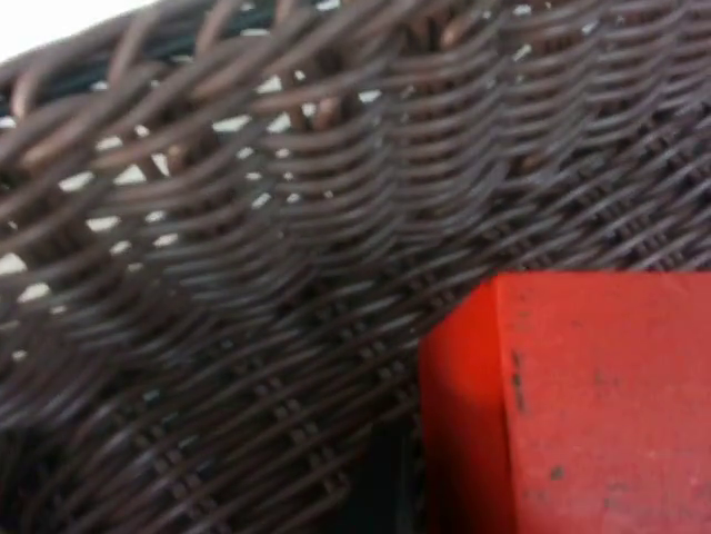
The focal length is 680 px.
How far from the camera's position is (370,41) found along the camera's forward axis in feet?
0.332

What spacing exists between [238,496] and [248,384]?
0.069 ft

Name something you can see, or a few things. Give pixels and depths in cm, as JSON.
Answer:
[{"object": "woven basket wall", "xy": [278, 223], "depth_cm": 12.5}]

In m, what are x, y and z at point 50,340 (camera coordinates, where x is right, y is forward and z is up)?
(-0.053, 0.117, -0.011)

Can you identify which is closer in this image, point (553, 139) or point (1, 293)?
point (1, 293)

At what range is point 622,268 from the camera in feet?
0.506

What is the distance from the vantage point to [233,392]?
0.135 metres

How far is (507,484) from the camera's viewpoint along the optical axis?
0.282 ft

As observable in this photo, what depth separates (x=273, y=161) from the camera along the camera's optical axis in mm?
112

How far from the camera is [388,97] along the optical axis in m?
0.113

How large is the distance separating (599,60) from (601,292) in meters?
0.065

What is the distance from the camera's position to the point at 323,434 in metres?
0.135

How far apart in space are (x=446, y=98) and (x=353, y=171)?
2.0 centimetres

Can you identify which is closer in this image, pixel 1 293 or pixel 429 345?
pixel 1 293

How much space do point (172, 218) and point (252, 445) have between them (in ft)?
0.159

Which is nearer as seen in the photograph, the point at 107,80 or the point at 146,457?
the point at 107,80

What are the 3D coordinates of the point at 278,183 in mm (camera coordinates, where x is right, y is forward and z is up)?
(-14, 116, 16)

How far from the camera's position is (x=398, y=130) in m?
0.121
